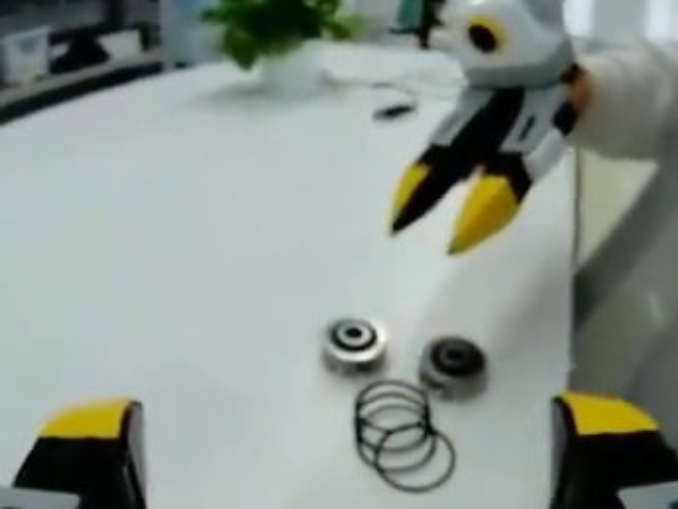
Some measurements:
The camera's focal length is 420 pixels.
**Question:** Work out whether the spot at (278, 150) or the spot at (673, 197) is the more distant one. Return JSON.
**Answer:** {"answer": "spot at (278, 150)"}

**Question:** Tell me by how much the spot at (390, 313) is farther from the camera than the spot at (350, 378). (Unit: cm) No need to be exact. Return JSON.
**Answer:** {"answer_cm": 5}

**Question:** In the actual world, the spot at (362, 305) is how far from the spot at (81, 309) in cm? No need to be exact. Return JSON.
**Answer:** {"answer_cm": 22}

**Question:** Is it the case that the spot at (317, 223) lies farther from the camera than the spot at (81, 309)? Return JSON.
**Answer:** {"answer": true}

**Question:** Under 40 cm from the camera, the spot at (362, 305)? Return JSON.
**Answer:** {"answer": true}

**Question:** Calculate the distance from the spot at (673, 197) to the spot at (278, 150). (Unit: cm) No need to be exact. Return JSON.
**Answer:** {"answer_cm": 49}

